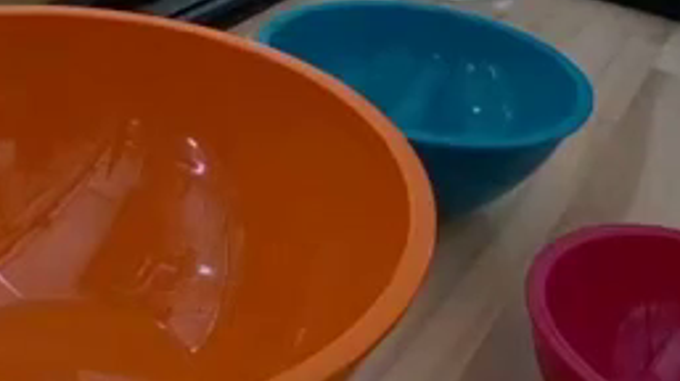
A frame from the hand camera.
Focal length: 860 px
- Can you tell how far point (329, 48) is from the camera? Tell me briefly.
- The z-distance from the camera to point (329, 48) is 17.0 inches.
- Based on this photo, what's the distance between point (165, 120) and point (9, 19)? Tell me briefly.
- A string stretched from point (165, 120) to point (9, 19) would measure 2.4 inches.
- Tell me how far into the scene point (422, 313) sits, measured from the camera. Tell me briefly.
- From where the picture was taken, point (422, 313) is about 13.5 inches away.
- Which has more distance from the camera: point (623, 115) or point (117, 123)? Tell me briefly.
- Comparing point (623, 115) and point (117, 123), the more distant object is point (623, 115).
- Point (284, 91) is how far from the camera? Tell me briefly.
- Point (284, 91) appears at a camera distance of 11.2 inches.
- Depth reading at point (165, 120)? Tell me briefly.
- The camera is separated from point (165, 120) by 11.9 inches.
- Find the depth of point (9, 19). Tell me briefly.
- The z-distance from the camera to point (9, 19) is 11.6 inches.
